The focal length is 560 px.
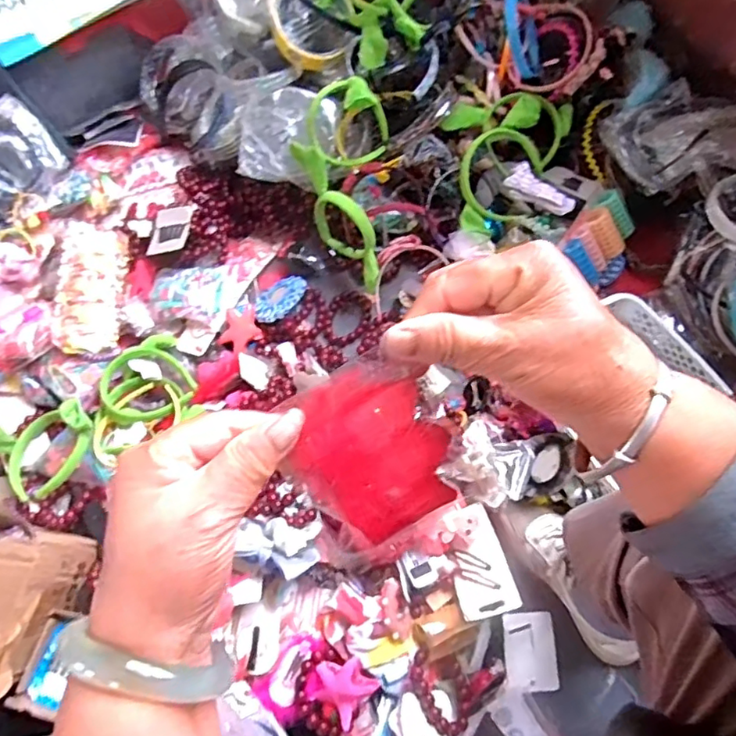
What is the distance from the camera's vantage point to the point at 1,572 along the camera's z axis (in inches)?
21.63

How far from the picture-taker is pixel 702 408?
23.7cm

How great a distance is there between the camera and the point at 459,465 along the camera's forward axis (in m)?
0.758

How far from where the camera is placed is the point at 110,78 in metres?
1.030

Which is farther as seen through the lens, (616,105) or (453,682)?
(616,105)

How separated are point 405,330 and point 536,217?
0.670 meters

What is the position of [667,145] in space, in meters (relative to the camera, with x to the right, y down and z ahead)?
(0.438, -0.325, 0.824)

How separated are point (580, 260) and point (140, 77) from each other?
2.772 ft

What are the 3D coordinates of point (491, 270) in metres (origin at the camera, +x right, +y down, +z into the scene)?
(0.052, -0.041, 0.238)

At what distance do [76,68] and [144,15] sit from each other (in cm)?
15.1

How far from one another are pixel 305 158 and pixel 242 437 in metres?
0.696

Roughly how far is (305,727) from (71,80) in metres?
1.084

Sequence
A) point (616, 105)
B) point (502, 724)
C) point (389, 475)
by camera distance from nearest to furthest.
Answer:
point (389, 475) < point (502, 724) < point (616, 105)

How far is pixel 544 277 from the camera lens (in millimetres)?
233

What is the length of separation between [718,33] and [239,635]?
1160mm

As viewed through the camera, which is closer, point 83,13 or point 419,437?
point 419,437

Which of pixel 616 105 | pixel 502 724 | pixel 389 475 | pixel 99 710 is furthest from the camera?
pixel 616 105

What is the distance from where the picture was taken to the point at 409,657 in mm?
654

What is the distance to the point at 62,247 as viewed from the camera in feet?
2.952

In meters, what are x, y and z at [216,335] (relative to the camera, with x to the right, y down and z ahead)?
(-0.240, -0.051, 0.889)

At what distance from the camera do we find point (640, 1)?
0.987 m

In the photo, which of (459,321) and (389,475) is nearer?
(459,321)

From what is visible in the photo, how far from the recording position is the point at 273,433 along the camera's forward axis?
0.798ft
